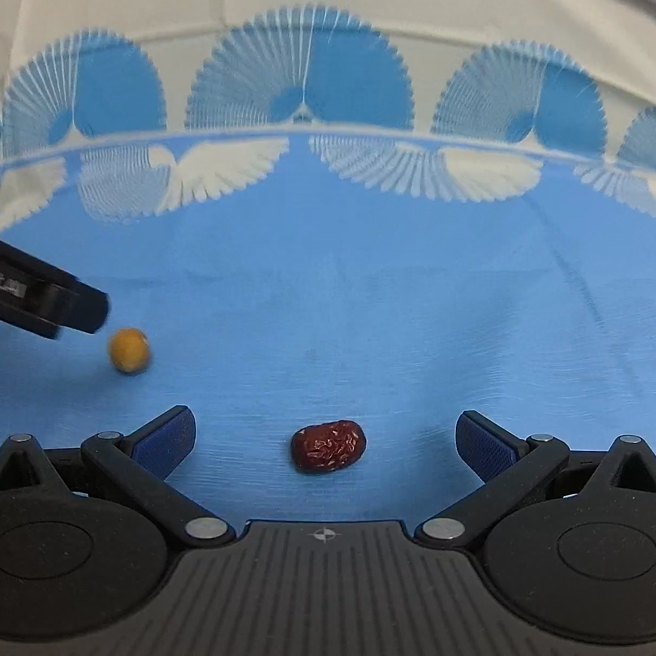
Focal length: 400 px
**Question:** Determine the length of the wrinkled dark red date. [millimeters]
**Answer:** 32 mm.

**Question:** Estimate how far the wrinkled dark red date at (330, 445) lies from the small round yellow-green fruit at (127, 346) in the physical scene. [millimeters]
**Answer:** 130 mm.

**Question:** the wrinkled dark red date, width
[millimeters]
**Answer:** 20 mm.

